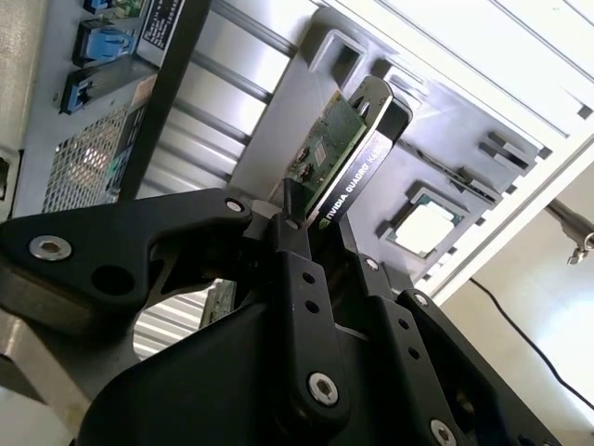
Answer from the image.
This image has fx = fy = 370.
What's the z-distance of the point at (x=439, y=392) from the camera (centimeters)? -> roughly 7.3 centimeters
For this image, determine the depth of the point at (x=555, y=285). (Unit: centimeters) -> roughly 156.2 centimeters
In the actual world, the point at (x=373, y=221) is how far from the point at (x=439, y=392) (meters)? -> roughly 0.272 meters
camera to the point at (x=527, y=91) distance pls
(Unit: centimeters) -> roughly 28.6 centimeters
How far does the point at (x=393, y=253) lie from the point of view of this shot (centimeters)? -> roughly 35.8 centimeters
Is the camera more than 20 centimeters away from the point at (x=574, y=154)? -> yes
